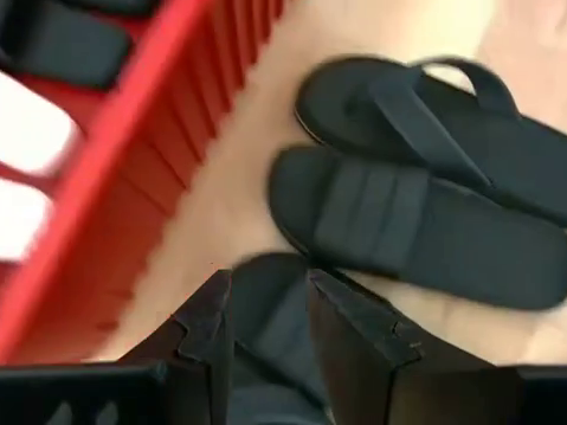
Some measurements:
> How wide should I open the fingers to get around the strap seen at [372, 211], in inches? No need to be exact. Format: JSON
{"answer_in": 3}
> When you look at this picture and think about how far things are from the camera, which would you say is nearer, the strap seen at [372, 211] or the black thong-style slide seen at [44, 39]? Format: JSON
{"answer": "strap"}
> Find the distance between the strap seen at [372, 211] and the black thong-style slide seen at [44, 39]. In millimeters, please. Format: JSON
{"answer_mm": 389}
